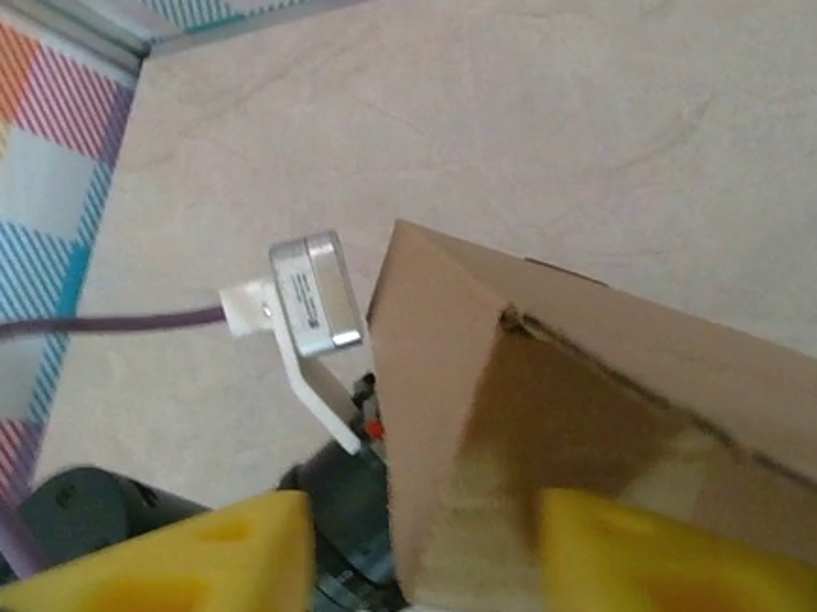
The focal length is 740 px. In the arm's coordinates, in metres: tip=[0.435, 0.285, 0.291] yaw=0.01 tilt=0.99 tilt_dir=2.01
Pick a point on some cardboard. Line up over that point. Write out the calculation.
Cardboard: at (528, 378)
Spot straight below the gripper: (421, 528)
Offset right in the image ≈ 0.018 m
Offset up in the image ≈ 0.016 m
Image right, in the arm's axes = (cos(yaw), sin(yaw)) = (cos(0.01), sin(0.01)) = (1.000, 0.010)
Image up, in the arm's axes = (-sin(yaw), cos(yaw)) = (-0.010, 1.000)
Move = offset right · image right + offset up · image up = 0.018 · (1.000, 0.010) + 0.016 · (-0.010, 1.000) = (0.018, 0.016) m
Goal = tip + move = (0.435, 0.285) + (0.018, 0.016) = (0.453, 0.301) m
Distance to move = √(0.018² + 0.016²) = 0.024 m
Lined up already (within 0.02 m)? 0.024 ≥ 0.02, so no
